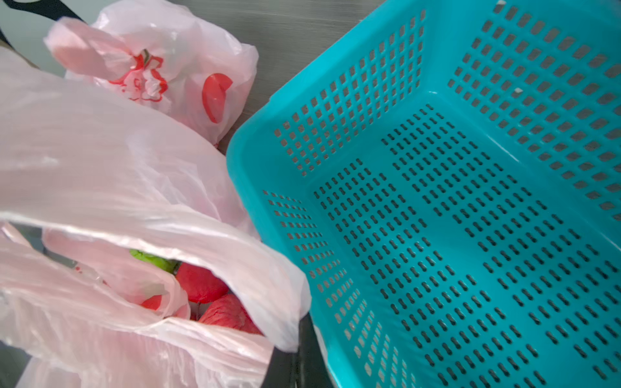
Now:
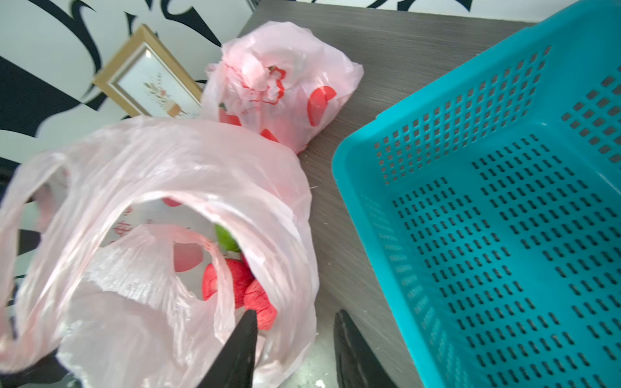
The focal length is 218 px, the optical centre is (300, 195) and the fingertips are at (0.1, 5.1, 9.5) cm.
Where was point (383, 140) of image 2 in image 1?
[283, 125]
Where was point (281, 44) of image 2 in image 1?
[141, 21]
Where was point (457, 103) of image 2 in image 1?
[351, 76]
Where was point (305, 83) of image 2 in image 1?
[193, 71]
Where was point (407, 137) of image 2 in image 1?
[310, 119]
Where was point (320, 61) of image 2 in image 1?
[201, 42]
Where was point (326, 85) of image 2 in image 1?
[217, 72]
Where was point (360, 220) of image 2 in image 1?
[263, 223]
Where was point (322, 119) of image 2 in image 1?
[225, 113]
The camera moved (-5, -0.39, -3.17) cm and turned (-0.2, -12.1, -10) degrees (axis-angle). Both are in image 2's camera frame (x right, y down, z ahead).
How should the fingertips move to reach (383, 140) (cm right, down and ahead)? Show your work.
In image 1: (283, 125)
Lens distortion: small
Without the rotation = (283, 125) rotated by (0.2, 12.1, 10) degrees = (342, 125)
Shift in x = 342 - 383 = -41 px
Pixels from centre = 342 - 300 = 42 px
Depth = (focal length * move right - pixels from centre * move ahead) / shift = (218 * (-5) - 42 * (-3.17)) / (-41) = (-1090 - (-133.14)) / (-41) = -956.86 / (-41) = 23.3 cm
Right of the camera ≈ 8.9 cm
Down from the camera ≈ -5.5 cm
From the fingertips = (right, down, depth) - fingertips = (8.9, -5.5, 23.3) - (0.1, 5.1, 9.5) = (8.8, -10.6, 13.8) cm
Between the fingers? no
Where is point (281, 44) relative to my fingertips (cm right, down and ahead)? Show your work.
In image 1: (141, 21)
Lens distortion: small
Without the rotation = (141, 21) rotated by (0.2, 12.1, 10) degrees = (230, 19)
Shift in x = 230 - 281 = -51 px
Pixels from centre = 230 - 300 = -70 px
Depth = (focal length * move right - pixels from centre * move ahead) / shift = (218 * (-5) - (-70) * (-3.17)) / (-51) = (-1090 - 221.9) / (-51) = -1311.9 / (-51) = 25.7 cm
Right of the camera ≈ -2.3 cm
Down from the camera ≈ -16.6 cm
From the fingertips = (right, down, depth) - fingertips = (-2.3, -16.6, 25.7) - (0.1, 5.1, 9.5) = (-2.4, -21.7, 16.2) cm
Between the fingers? no
